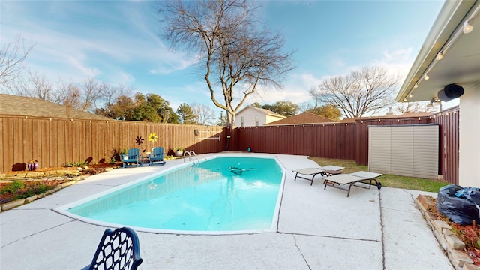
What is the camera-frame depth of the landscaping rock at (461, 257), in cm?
172.5
